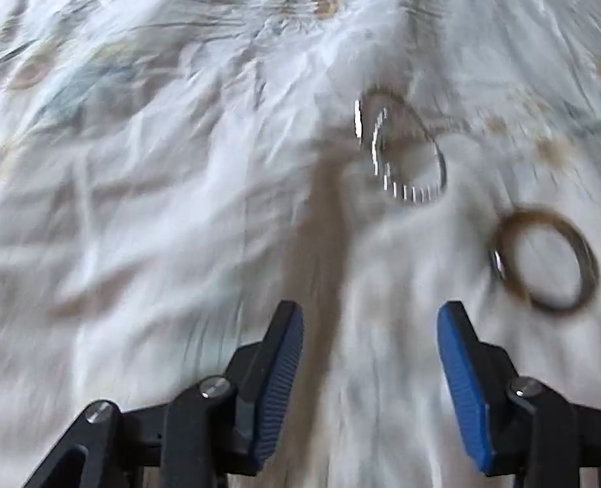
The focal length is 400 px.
(1) which is nearer, the point at [487, 162] or the point at [525, 4]
Solution: The point at [487, 162]
(2) How far off is the point at [318, 481] from the point at [525, 4]?
Solution: 23.2 inches
(3) If I drew a straight line from the point at [331, 153] to the point at [395, 176], how long would it be?
Solution: 1.7 inches
(4) In three-dimensional space, how far apart are the point at [541, 137] and the point at [183, 38]?
Solution: 11.6 inches
(5) i need the depth for the point at [541, 137]
Solution: 10.1 inches
